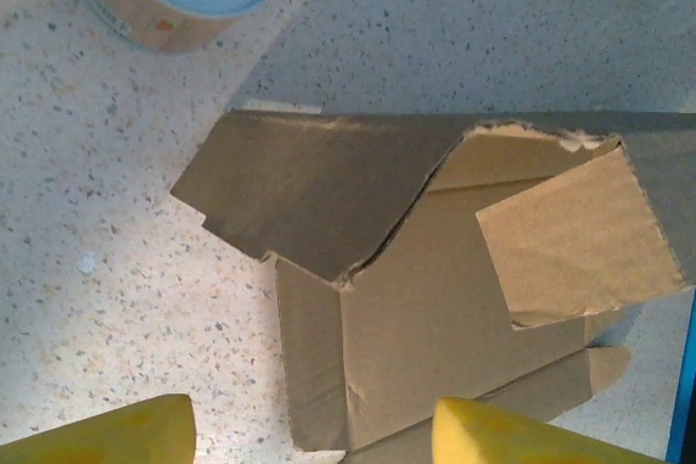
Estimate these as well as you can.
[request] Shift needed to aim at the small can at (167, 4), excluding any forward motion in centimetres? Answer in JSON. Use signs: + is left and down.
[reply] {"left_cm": 5.2, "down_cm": -7.4}
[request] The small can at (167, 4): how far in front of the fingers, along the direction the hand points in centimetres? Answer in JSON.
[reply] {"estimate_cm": 11.5}
